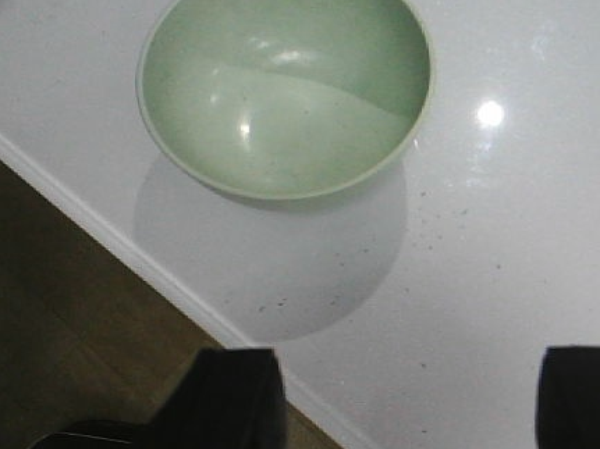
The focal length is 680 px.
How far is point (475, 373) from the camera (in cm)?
32.1
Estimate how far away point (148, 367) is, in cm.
110.0
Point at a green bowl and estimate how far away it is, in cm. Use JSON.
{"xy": [283, 77], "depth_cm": 36.4}
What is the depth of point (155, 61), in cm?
31.5
